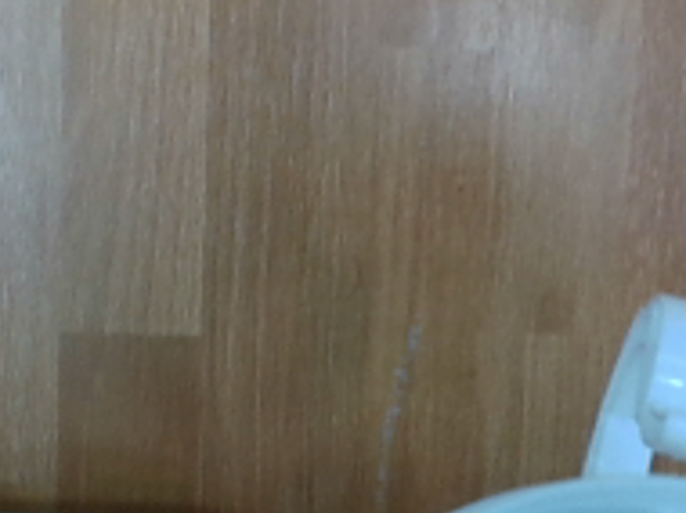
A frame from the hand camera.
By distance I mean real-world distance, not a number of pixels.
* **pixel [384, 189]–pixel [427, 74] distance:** 0.9 inches
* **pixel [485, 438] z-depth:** 8.6 inches
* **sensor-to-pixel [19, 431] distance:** 8.6 inches
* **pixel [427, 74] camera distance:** 8.3 inches
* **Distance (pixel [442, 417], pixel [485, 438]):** 0.4 inches
